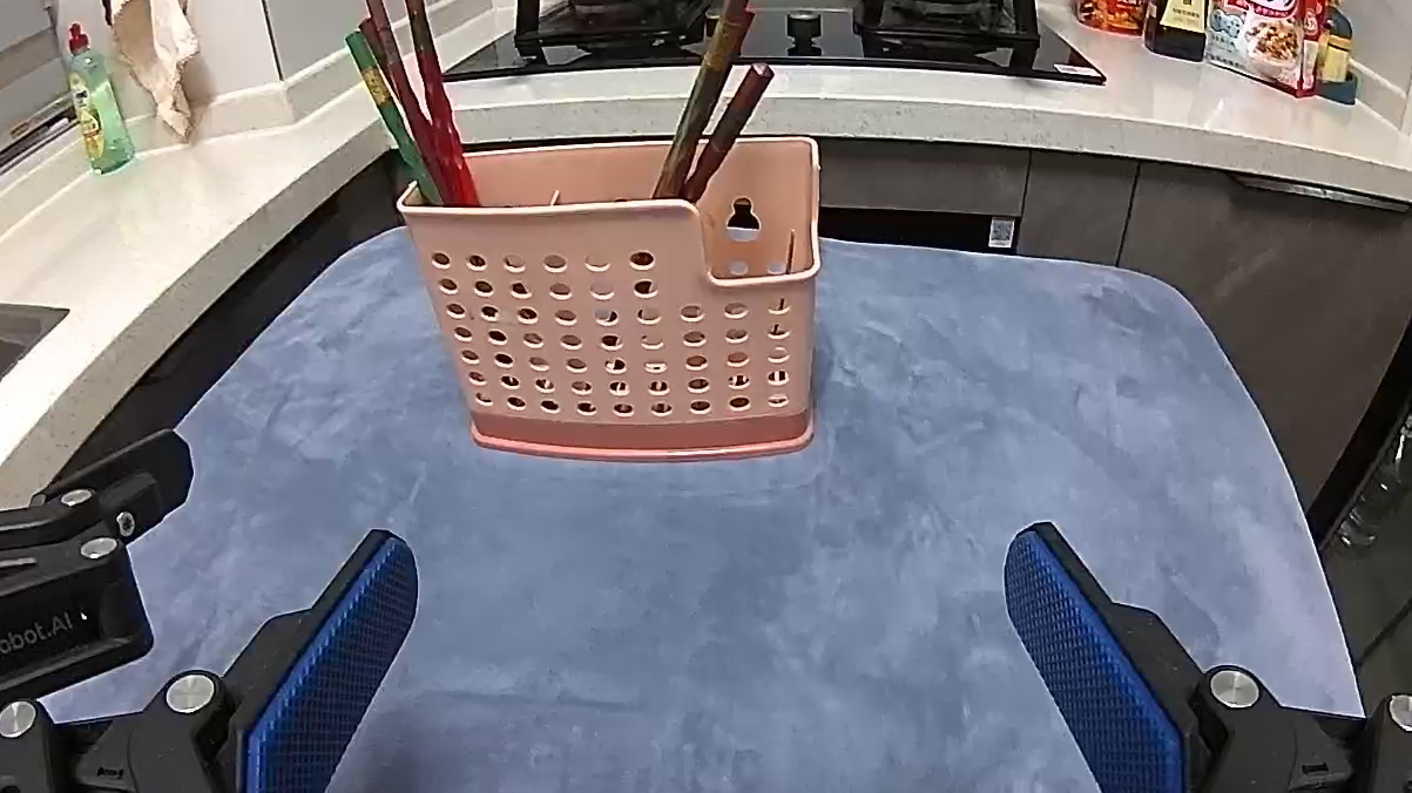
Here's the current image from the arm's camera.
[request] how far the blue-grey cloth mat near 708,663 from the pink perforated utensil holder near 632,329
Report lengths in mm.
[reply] around 147 millimeters
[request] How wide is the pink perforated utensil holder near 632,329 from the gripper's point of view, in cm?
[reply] around 17.8 centimeters
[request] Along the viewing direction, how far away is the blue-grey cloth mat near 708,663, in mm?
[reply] around 273 millimeters
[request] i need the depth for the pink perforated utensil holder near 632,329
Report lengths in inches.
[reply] around 12.6 inches
